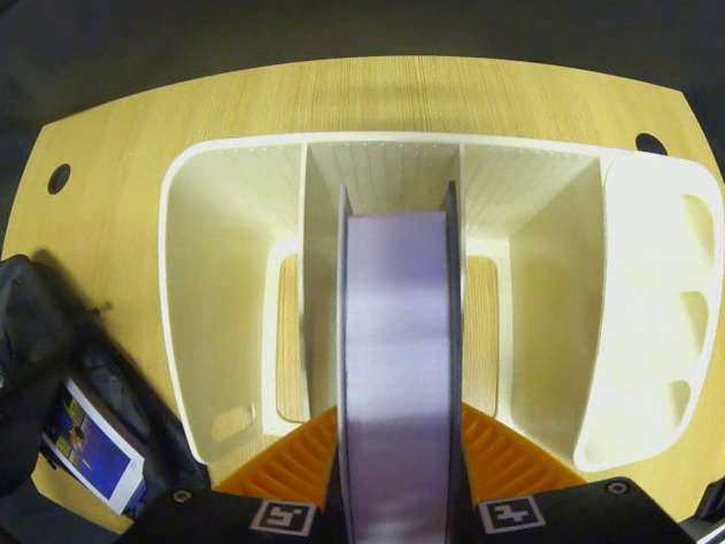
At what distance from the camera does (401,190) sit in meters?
0.23

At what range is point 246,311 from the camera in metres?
0.31

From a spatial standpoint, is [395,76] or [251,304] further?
[395,76]

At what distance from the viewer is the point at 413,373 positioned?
0.11m

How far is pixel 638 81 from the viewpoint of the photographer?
362 millimetres

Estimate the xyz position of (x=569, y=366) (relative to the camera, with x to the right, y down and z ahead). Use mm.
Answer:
(128, 68, 198)

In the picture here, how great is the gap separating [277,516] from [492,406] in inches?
11.29

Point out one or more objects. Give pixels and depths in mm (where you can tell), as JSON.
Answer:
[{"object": "bag", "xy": [18, 342]}, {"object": "book", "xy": [398, 388], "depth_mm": 106}, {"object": "cream bookshelf", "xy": [225, 296], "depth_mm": 267}]

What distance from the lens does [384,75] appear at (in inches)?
15.38

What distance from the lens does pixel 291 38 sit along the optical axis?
1.071 ft

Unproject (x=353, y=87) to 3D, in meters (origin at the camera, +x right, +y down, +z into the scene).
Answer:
(-0.015, -0.247, 0.390)

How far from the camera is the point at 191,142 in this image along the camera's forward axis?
1.289ft

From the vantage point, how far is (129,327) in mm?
359

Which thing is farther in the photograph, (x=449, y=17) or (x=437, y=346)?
(x=449, y=17)

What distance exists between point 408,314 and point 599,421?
16.6cm

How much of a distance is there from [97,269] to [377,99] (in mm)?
416

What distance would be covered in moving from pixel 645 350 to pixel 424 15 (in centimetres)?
37.4

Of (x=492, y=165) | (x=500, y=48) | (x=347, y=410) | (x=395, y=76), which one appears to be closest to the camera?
(x=347, y=410)
